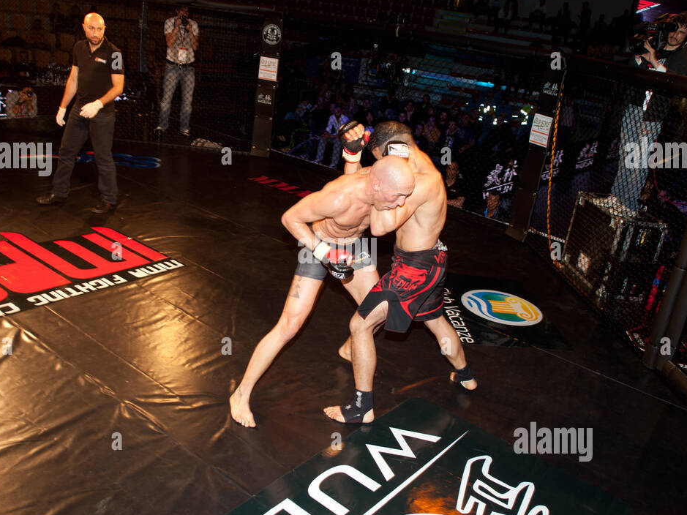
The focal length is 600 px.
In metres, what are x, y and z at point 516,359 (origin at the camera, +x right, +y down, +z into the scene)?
(1.25, 0.74, 4.28)

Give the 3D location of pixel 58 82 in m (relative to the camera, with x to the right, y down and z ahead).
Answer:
(-4.82, -2.96, 10.22)

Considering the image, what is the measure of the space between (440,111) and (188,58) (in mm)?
3650

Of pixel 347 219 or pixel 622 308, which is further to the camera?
pixel 622 308

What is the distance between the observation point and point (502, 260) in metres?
6.09

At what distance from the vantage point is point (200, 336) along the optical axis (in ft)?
13.0

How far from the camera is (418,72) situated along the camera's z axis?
1251 centimetres

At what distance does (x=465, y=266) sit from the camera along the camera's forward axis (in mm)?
5773

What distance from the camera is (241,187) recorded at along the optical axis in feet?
23.3

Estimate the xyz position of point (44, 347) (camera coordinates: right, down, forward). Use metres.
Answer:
(-1.82, 0.55, 3.60)

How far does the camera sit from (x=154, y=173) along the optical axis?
7.10m

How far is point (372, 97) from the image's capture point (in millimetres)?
10250

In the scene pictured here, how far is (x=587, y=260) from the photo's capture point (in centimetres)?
553

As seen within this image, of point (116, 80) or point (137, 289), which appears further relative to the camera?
point (116, 80)

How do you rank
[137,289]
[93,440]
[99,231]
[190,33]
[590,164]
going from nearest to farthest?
1. [93,440]
2. [137,289]
3. [99,231]
4. [190,33]
5. [590,164]

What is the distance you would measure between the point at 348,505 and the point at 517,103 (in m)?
8.96

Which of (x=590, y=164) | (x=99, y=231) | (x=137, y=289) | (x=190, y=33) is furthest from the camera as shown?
(x=590, y=164)

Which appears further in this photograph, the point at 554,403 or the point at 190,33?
the point at 190,33

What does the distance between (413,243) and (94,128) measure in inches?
141

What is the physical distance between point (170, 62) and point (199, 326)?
17.3 ft

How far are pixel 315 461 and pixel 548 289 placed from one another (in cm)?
338

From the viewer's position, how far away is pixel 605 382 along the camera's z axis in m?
4.17

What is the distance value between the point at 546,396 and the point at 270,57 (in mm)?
5974
